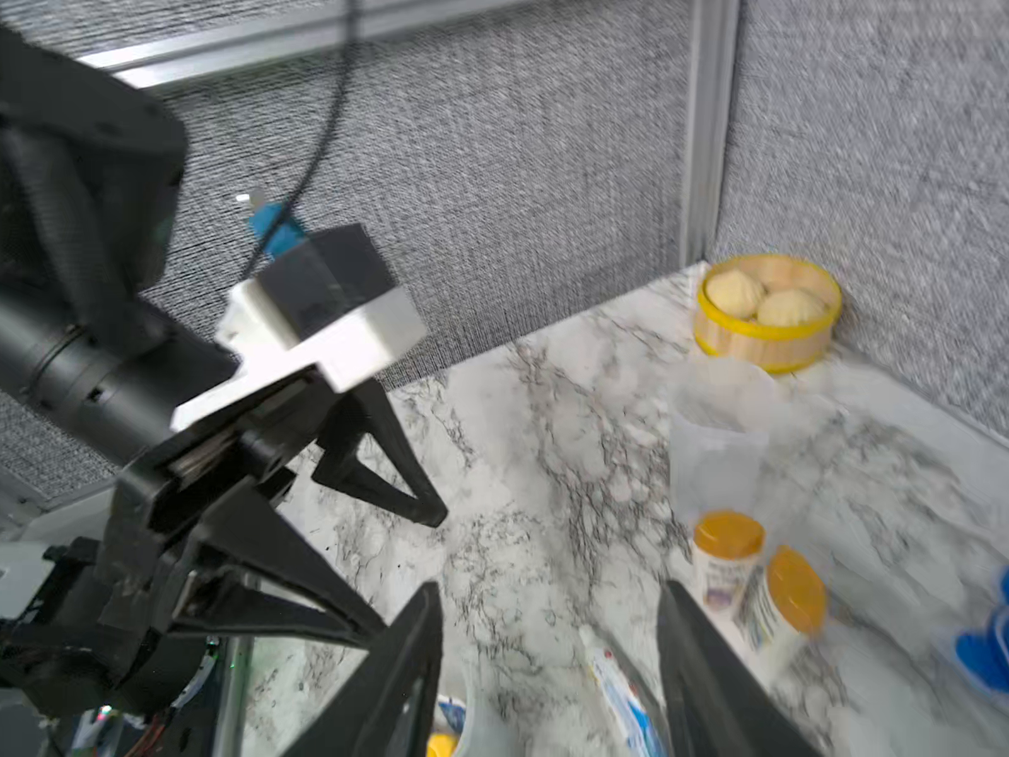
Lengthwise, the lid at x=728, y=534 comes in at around 4.2 cm.
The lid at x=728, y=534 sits 26.6 cm from the camera.
